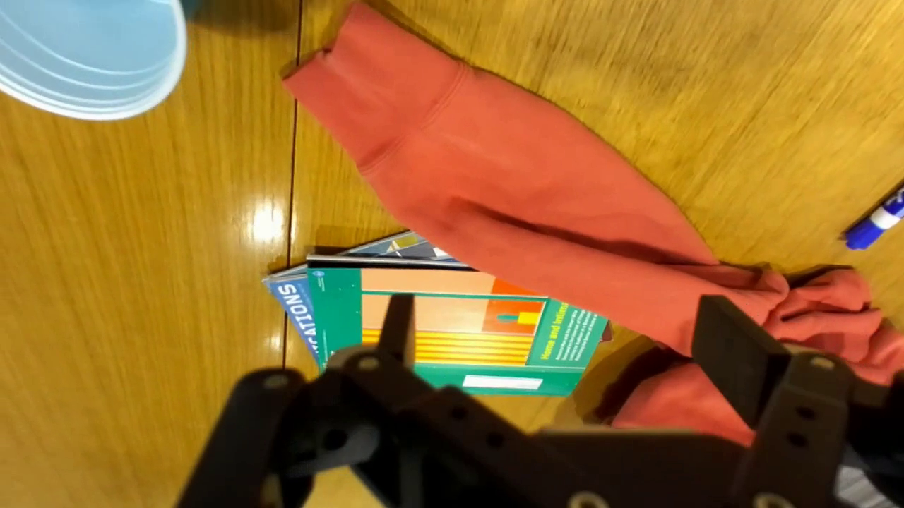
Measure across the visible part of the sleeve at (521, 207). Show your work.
Actual span ≈ 13.4 cm
Edge pixels: (485, 270), (575, 119)
Span in the image = √((575 - 485)² + (270 - 119)²) = 176 px
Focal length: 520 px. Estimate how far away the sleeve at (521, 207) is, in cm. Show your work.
Depth = focal length × actual span / span in the image = 520 × 13.4 / 176 = 39.6 cm
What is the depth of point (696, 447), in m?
0.092
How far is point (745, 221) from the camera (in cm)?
44.4
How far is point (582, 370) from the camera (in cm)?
55.9
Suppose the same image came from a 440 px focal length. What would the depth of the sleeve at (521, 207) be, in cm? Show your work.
Depth = focal length × actual span / span in the image = 440 × 13.4 / 176 = 33.5 cm
